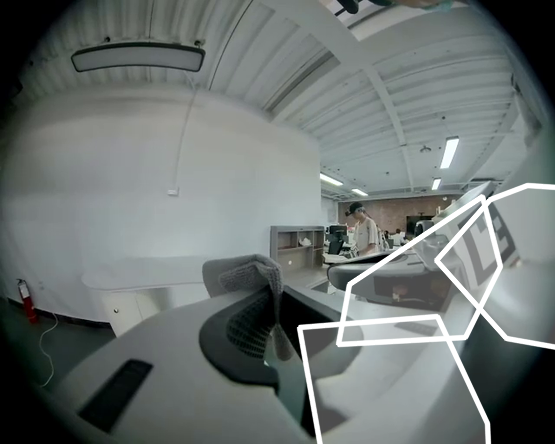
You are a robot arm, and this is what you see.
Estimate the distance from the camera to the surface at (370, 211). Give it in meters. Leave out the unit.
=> 5.3
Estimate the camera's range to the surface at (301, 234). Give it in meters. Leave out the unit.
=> 1.7
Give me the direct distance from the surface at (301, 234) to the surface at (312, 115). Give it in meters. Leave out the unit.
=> 1.8
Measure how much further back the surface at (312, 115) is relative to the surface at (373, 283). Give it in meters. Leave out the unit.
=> 1.5
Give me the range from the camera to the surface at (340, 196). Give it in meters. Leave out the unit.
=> 4.9
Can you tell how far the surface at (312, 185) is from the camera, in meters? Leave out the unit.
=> 2.0
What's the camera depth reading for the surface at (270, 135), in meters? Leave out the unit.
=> 1.5
